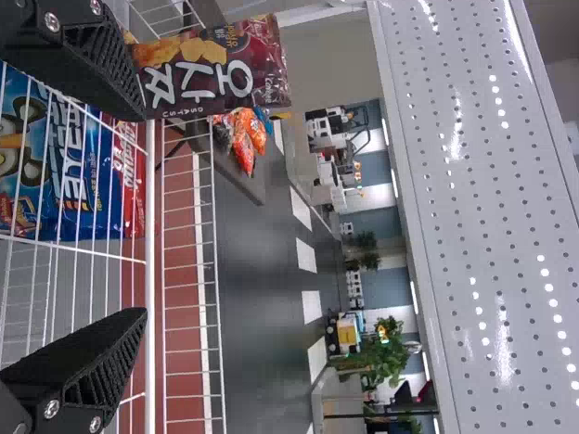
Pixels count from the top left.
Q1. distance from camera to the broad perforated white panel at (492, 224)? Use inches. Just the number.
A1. 16

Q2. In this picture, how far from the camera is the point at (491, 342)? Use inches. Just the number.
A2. 15

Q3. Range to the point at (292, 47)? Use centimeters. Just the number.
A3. 194

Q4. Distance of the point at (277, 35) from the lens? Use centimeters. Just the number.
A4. 49

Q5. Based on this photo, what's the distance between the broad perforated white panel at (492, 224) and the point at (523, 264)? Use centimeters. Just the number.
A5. 5

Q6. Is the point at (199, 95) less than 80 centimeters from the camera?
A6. Yes.

